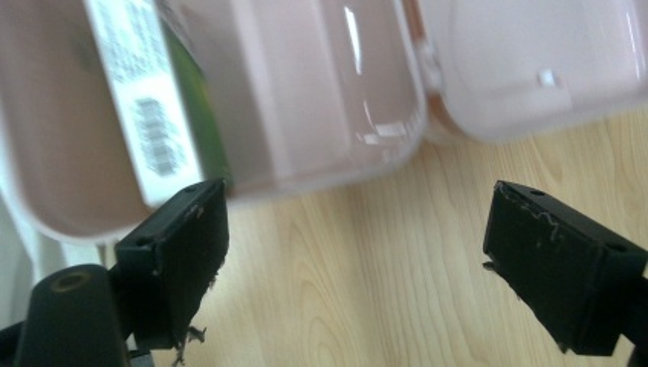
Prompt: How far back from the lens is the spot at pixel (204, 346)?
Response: 0.253 meters

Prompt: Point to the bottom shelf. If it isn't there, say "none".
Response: none

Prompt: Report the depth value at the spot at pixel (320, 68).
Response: 0.250 meters

